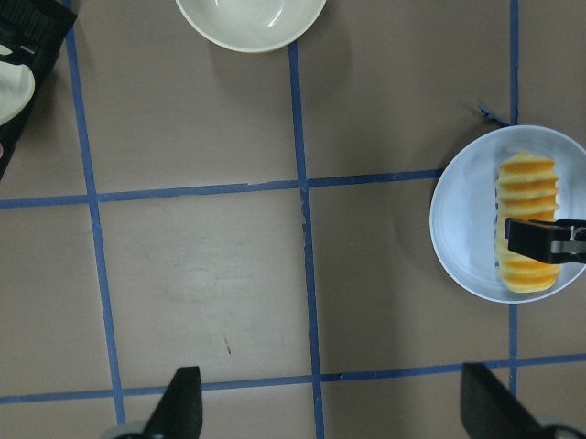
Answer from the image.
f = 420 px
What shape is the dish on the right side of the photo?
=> Round
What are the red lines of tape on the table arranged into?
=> The lines are blue, and they form a grid.
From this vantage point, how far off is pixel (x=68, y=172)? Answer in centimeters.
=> ~48 centimetres
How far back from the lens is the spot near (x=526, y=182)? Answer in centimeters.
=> ~44 centimetres
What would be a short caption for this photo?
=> Robot gripper above dishes on a taped tabletop
